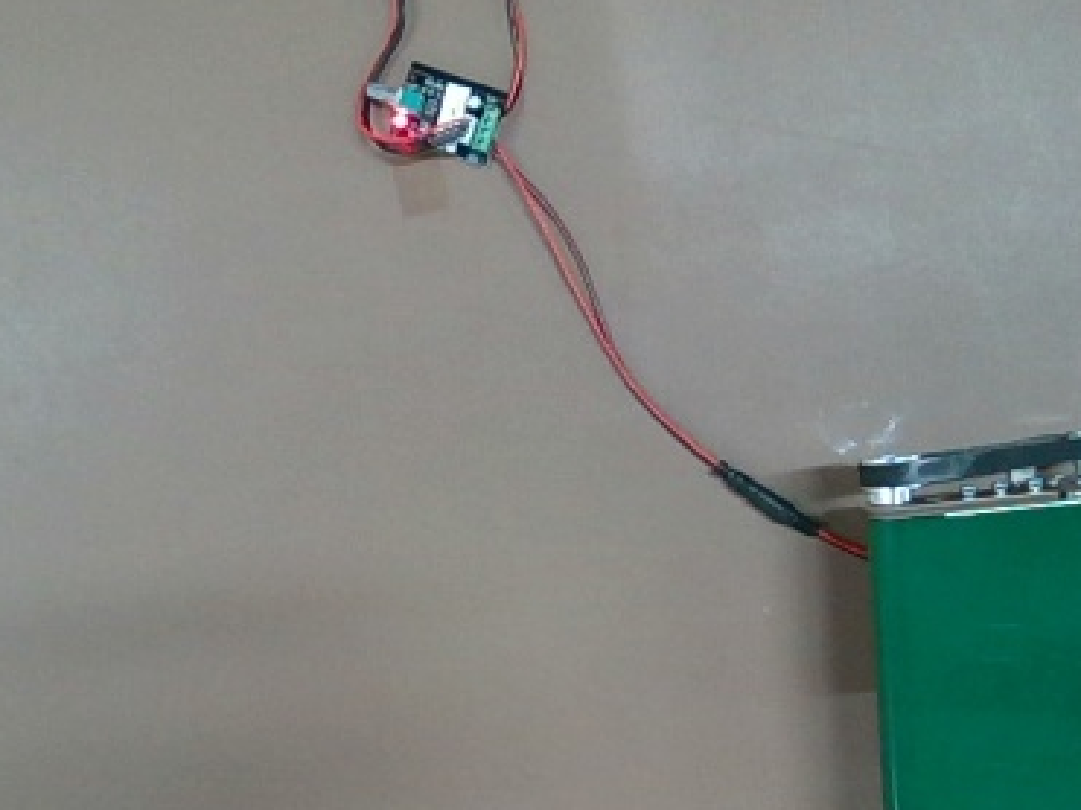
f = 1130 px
Prompt: What width must the gripper clear to close on the small circuit board at [447, 109]? Roughly is fine.
Response: approx. 3 cm

Prompt: What is the length of the small circuit board at [447, 109] at its widest or tallest, whichever is longer? Roughly is fine.
Response: approx. 5 cm

Prompt: The small circuit board at [447, 109] is how far from the camera? Roughly is fine.
Response: approx. 53 cm

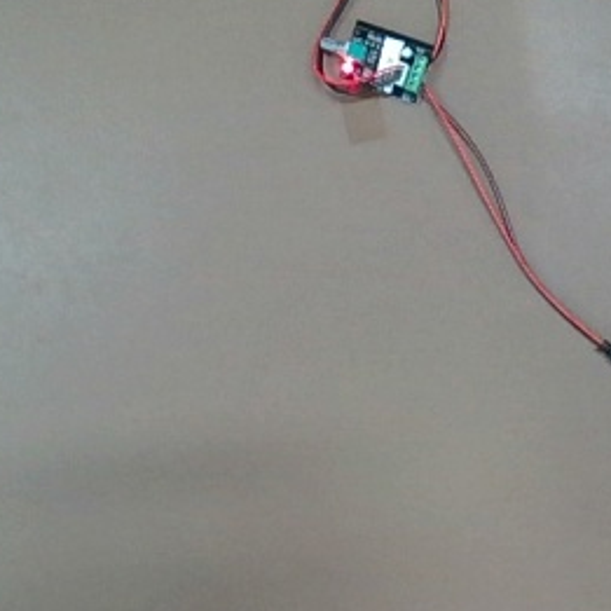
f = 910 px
Prompt: The small circuit board at [392, 62] is how far from the camera? Roughly is fine.
Response: approx. 53 cm

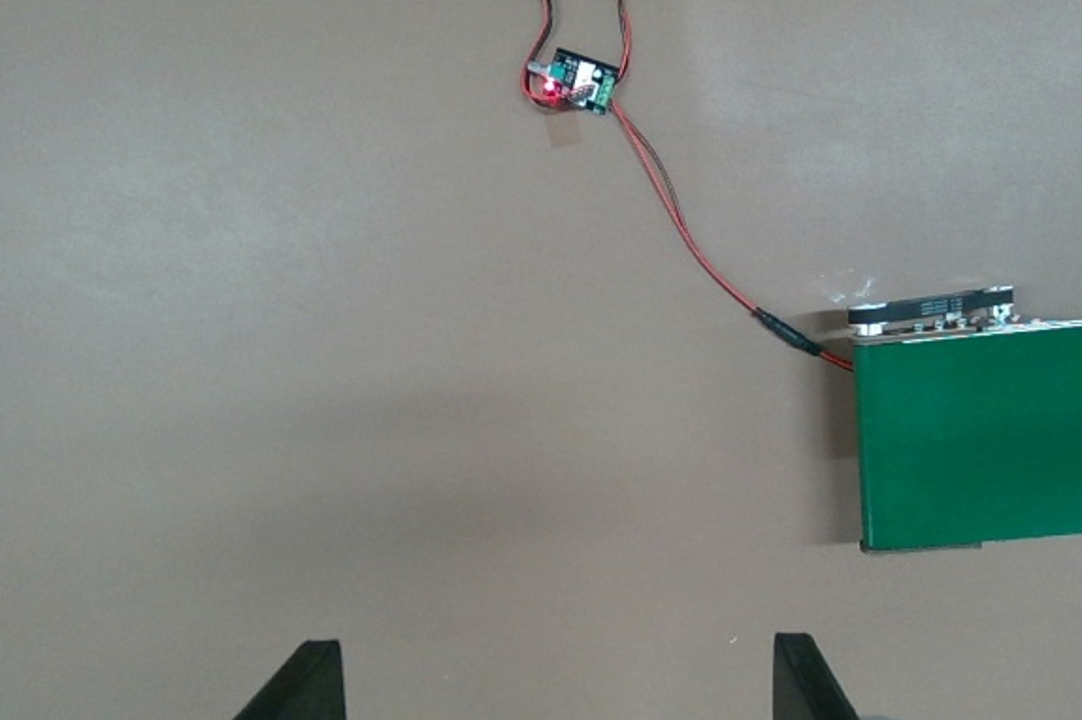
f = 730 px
Prompt: The small circuit board at [585, 81] is how far from the camera? Roughly is fine.
Response: approx. 53 cm

